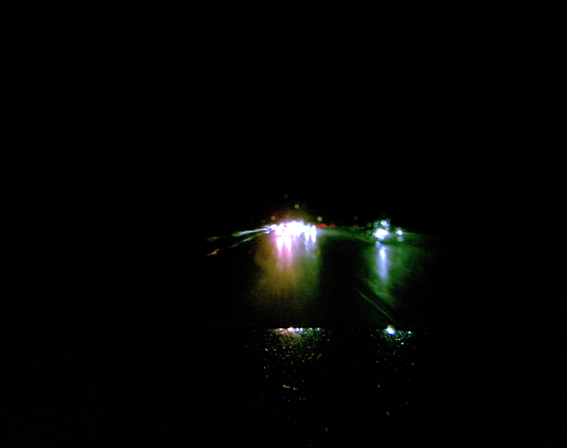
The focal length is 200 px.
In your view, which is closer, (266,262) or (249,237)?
(266,262)

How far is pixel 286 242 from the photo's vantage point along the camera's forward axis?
1763 cm

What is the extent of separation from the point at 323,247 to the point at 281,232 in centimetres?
1420

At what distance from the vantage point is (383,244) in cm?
1443

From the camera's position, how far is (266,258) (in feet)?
32.4

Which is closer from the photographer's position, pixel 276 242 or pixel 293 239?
pixel 276 242

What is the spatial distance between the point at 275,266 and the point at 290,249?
18.0 feet

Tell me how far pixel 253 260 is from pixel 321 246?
21.1 feet

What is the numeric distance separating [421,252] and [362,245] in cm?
419

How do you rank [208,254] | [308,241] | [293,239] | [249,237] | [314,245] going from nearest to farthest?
[208,254] → [314,245] → [308,241] → [293,239] → [249,237]

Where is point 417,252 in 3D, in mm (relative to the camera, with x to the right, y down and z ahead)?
(6882, 1351, 10275)

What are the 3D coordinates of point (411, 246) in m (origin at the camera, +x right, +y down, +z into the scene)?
(8.17, 1.29, 12.81)

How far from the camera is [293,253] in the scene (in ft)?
36.7

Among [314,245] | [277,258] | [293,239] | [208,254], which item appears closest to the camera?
[277,258]

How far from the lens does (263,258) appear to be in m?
9.83

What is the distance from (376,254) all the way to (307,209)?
8.21m

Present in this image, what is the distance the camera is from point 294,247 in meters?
14.1

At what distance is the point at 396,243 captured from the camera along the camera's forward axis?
14773 mm

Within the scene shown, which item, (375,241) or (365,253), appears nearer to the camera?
(365,253)

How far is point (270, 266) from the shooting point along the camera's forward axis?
7948 mm

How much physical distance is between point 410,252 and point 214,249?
39.1ft

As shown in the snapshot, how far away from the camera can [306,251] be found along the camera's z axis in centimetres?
1213

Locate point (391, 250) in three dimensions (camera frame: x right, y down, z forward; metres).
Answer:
(6.02, 1.37, 11.27)
